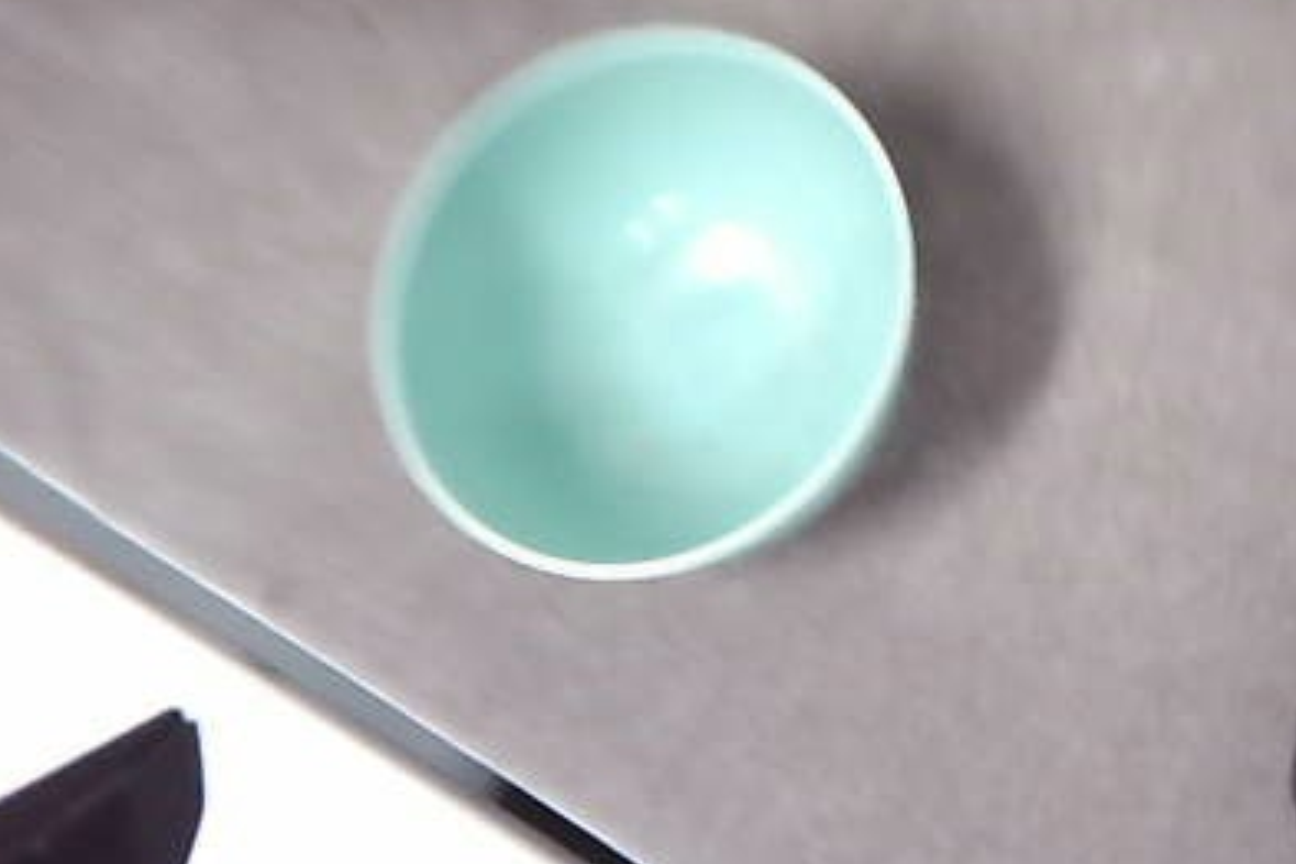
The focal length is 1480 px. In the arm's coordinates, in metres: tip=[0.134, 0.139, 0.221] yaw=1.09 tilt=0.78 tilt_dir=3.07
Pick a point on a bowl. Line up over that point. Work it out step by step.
Bowl: at (644, 291)
Where the gripper would land: (1109, 848)
Offset right in the picture ≈ -0.101 m
Offset up in the picture ≈ 0.130 m
Picture right, in the arm's axes = (cos(yaw), sin(yaw)) = (cos(1.09), sin(1.09)) = (0.462, 0.887)
Picture up, in the arm's axes = (-sin(yaw), cos(yaw)) = (-0.887, 0.462)
Move = offset right × picture right + offset up × picture up = -0.101 × (0.462, 0.887) + 0.130 × (-0.887, 0.462) = (-0.162, -0.030) m
New position = tip + move = (0.134, 0.139) + (-0.162, -0.030) = (-0.028, 0.109) m
Length of the move = √((-0.162)² + (-0.030)²) = 0.165 m
Lined up to begin with (within 0.02 m)? 0.165 ≥ 0.02, so no
